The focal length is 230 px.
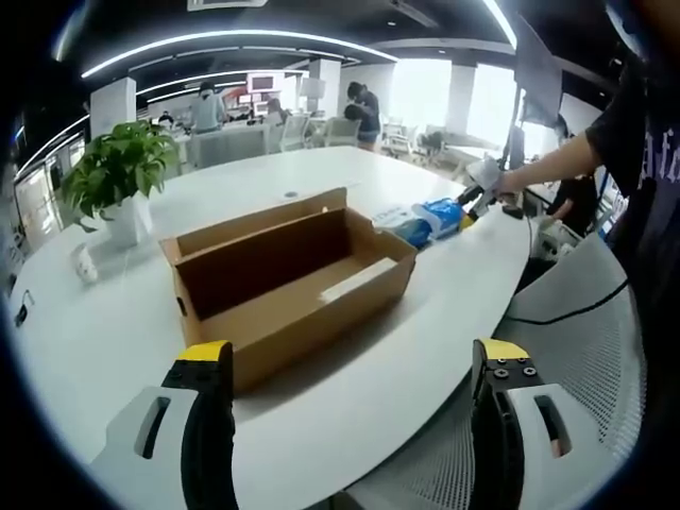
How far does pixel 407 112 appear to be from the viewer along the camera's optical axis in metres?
4.645

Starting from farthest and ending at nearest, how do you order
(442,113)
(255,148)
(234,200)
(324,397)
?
(442,113)
(255,148)
(234,200)
(324,397)

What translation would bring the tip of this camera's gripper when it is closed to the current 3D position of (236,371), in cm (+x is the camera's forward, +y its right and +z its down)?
(5.0, -10.6, 6.9)

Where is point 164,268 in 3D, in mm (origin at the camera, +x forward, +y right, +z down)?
(337, -368, 41)

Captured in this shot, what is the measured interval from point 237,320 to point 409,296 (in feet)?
0.865

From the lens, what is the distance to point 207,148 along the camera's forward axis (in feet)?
3.048

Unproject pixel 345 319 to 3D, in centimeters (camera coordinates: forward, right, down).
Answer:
(25.6, -0.3, 8.4)

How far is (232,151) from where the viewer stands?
1015 mm

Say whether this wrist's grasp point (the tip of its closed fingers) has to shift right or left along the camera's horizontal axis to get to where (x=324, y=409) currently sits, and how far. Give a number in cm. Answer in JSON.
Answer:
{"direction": "left", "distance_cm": 2.4}

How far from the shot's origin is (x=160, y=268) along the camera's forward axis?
0.336 m

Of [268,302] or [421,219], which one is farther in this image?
[421,219]

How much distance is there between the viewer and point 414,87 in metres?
4.277

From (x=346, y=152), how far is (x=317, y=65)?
18.606 ft

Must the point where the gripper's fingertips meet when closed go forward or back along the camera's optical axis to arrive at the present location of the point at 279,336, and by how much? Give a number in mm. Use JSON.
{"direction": "forward", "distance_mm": 65}

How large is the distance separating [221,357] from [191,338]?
12.3cm

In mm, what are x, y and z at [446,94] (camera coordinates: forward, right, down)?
(3894, 2237, -3505)

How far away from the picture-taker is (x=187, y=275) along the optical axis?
0.240 metres

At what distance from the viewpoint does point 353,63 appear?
484.0cm

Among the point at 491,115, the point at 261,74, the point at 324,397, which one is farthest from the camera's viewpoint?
the point at 491,115

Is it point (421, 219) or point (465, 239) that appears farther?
point (465, 239)

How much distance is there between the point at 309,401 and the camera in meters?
0.204

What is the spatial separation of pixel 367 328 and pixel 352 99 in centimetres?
315.3

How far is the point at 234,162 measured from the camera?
3.164 feet

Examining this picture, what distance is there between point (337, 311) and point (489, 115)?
17.335ft

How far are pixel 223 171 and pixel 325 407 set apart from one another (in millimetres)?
960

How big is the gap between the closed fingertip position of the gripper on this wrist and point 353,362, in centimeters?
15.4

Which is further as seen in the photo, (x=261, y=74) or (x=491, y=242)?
(x=261, y=74)
